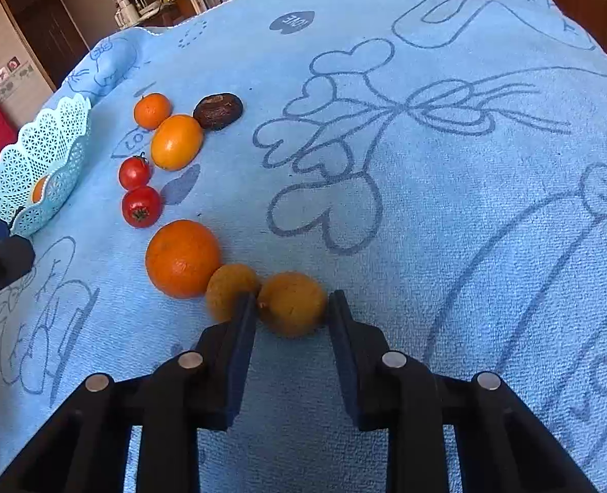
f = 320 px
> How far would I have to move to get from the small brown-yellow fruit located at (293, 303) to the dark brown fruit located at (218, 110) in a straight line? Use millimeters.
172 mm
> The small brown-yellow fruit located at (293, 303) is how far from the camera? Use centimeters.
11.6 cm
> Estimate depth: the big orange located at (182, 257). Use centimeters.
13.4 cm
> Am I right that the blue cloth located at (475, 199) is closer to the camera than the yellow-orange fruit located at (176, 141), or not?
yes
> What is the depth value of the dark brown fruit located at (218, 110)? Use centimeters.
21.9 cm
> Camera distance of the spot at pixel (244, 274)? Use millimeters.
133 mm
